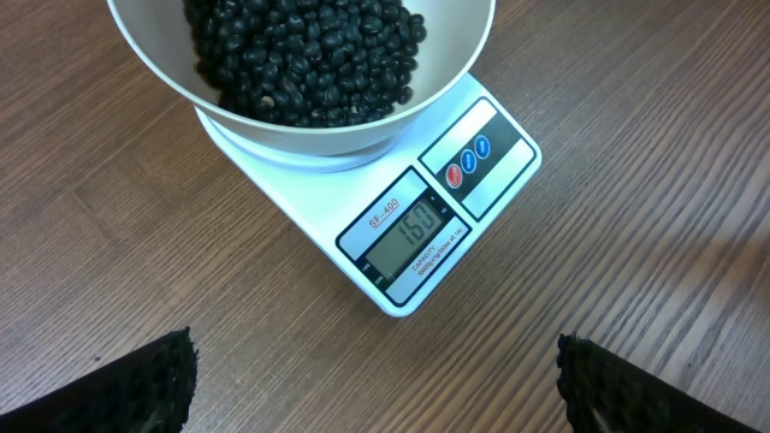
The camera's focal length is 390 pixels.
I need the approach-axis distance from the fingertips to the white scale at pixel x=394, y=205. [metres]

about 0.144 m

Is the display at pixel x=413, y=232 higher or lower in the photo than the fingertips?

higher

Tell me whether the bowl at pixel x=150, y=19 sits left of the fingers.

yes

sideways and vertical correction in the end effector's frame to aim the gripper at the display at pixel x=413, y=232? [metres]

0.017 m to the right, 0.040 m down

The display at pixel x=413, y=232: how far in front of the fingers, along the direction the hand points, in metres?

about 0.137 m

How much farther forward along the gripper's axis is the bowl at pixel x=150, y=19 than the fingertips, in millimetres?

about 130 mm

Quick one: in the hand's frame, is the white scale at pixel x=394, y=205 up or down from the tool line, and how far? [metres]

0.025 m down

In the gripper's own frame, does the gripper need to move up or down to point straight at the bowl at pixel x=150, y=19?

up

